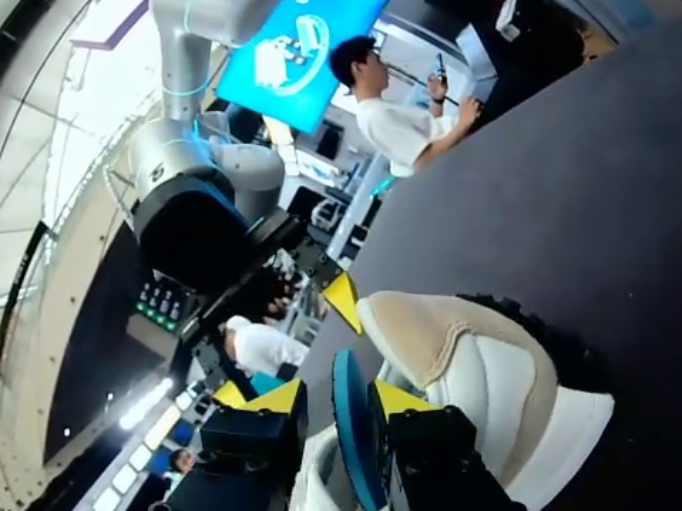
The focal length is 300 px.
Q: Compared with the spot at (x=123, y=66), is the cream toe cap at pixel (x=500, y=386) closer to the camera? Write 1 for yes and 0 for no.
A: 1
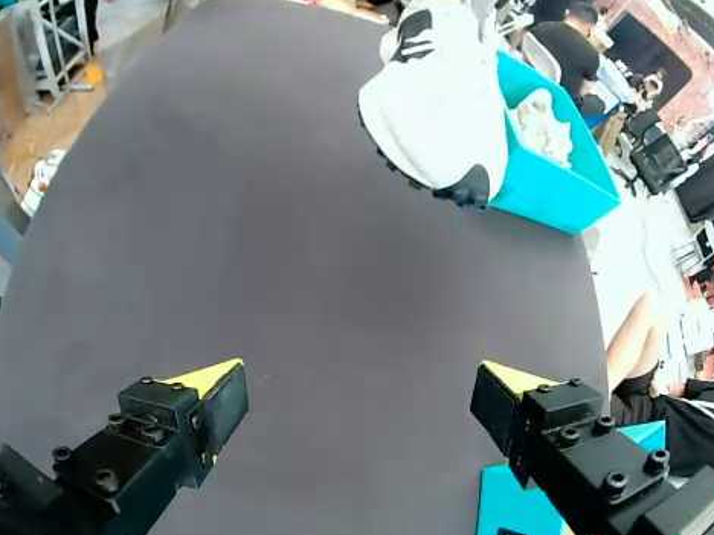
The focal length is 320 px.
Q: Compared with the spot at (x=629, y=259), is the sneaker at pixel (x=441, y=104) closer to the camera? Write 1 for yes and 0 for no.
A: 1
